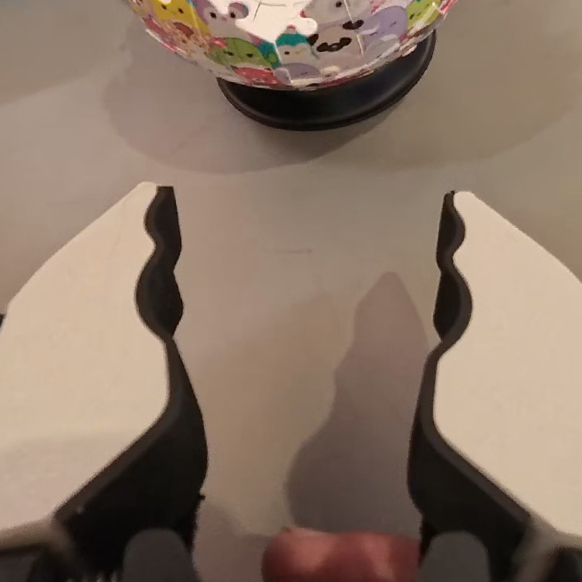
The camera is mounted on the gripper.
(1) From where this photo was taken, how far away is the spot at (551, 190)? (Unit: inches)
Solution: 7.2
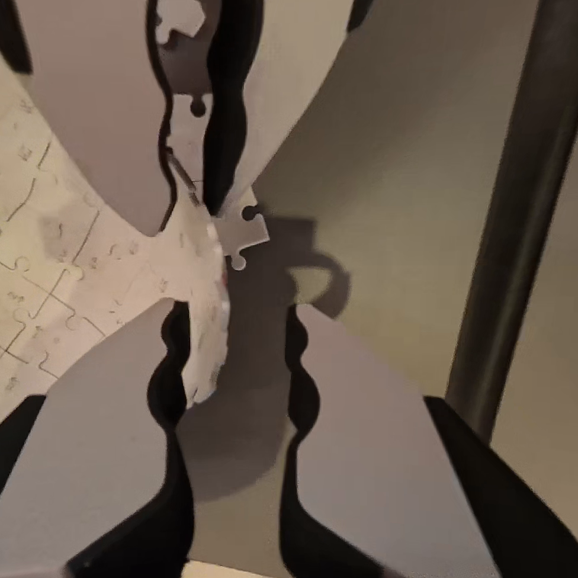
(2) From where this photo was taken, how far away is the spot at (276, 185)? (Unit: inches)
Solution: 7.3
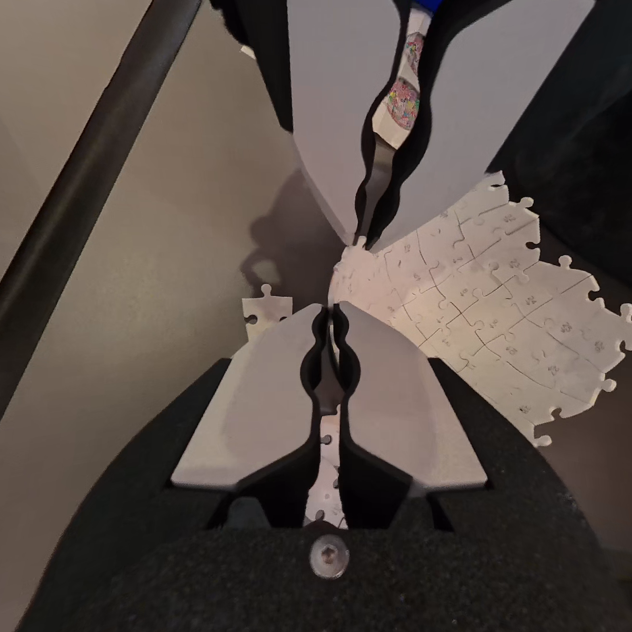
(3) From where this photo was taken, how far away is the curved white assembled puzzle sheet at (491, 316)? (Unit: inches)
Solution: 7.2
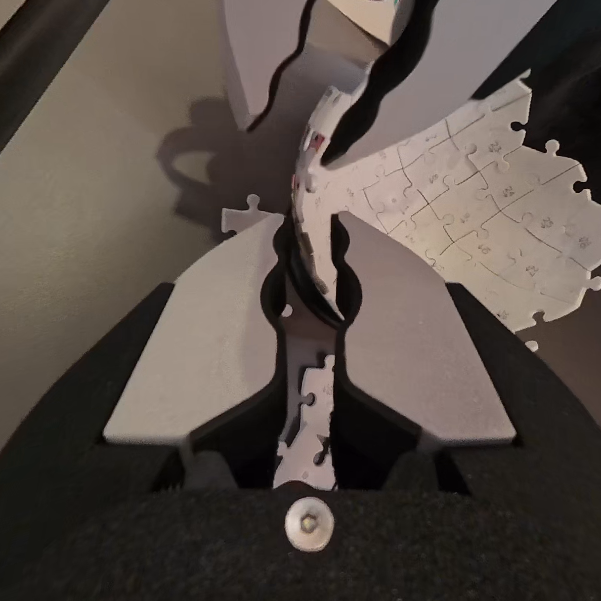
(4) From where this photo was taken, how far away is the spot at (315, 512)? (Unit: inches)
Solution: 2.2
